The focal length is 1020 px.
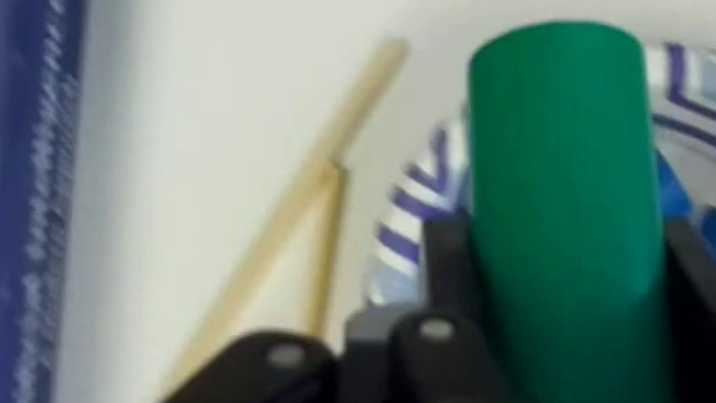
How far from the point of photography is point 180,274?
0.324 metres

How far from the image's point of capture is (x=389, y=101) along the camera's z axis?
31.1cm

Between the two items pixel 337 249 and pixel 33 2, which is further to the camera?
pixel 337 249

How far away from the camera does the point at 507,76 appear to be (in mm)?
159

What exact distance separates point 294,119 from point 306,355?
0.201 meters

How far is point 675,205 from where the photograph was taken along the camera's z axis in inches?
11.26

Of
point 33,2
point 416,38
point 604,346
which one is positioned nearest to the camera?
point 604,346

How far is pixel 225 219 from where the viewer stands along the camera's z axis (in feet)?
1.053

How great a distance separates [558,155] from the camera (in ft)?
0.492

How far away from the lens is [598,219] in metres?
0.146

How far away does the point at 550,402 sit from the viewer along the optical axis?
139 mm

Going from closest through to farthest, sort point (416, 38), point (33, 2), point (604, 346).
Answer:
point (604, 346) → point (33, 2) → point (416, 38)

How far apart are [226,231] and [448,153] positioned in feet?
0.277

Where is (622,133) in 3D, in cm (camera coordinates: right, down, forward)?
(4.0, -1.0, 15.3)

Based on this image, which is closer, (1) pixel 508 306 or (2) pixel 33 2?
(1) pixel 508 306

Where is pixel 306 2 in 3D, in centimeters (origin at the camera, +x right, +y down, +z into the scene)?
(-1.6, -6.1, 31.0)

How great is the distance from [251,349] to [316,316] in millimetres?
201

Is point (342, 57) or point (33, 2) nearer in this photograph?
point (33, 2)

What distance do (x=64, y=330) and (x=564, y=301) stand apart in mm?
224

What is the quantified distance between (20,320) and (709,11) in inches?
8.55

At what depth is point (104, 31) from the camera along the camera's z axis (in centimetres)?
31.6

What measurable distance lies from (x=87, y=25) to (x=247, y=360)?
0.221 meters

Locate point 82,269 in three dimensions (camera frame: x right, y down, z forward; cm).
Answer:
(-8.8, 2.2, 32.6)
